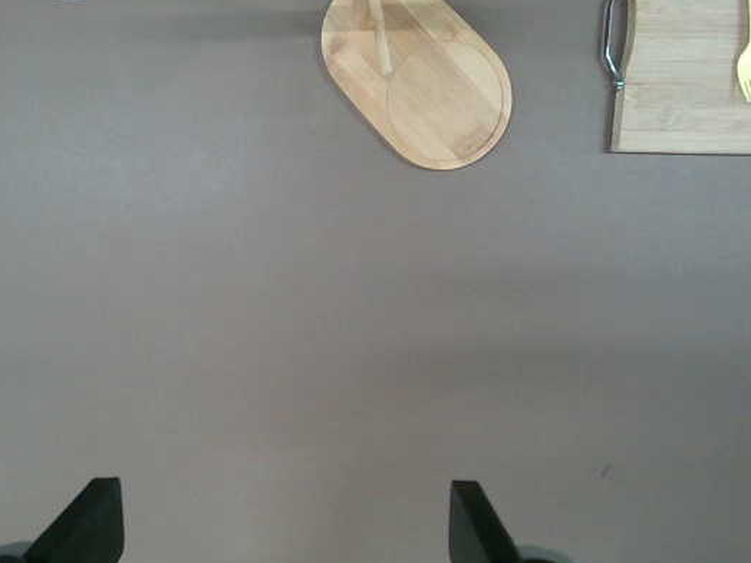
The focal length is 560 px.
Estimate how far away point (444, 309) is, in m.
0.610
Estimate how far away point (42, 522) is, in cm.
65.3
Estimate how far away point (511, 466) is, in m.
0.637
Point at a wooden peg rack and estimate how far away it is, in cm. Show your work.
Position in the image: (418, 66)
Opposite edges: (357, 105), (451, 10)
Apparent size = sqrt((451 - 357)^2 + (105 - 10)^2) = 134 px
True size: about 13.2 cm
Distance = focal length * true size / apparent size = 560 * 13.2 / 134 = 55.2 cm
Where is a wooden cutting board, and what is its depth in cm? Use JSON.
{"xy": [689, 81], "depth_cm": 55.6}
